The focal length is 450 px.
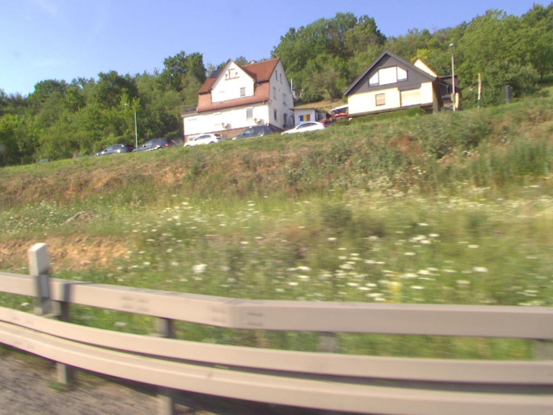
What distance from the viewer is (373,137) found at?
90.0ft

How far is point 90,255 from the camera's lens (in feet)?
40.7

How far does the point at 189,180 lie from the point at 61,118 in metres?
54.7

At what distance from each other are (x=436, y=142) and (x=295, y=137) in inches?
508

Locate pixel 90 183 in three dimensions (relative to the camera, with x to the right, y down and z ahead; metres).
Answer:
(-14.26, -1.75, 34.45)

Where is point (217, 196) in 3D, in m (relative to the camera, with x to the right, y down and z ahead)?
(-3.36, -0.63, 25.65)

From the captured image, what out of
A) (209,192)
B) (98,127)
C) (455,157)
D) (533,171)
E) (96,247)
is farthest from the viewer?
(98,127)

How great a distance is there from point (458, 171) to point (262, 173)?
12313mm

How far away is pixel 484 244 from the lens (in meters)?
7.17

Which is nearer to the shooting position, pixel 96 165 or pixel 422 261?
pixel 422 261

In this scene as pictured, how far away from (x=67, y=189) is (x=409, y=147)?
25.7 m

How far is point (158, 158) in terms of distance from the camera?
3595 cm

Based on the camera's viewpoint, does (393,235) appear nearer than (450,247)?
No

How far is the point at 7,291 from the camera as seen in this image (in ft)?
13.9

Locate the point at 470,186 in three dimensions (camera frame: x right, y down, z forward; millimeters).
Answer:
(7845, -803, 18115)

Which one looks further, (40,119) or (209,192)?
(40,119)

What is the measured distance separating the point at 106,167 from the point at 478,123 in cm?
2865

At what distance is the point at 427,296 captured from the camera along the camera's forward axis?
245 inches

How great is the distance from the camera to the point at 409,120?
30219 mm

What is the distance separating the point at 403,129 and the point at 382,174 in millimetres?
7573

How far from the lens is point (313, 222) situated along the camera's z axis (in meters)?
8.92

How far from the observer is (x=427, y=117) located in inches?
1149

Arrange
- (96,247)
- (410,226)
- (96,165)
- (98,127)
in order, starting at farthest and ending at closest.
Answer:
(98,127)
(96,165)
(96,247)
(410,226)
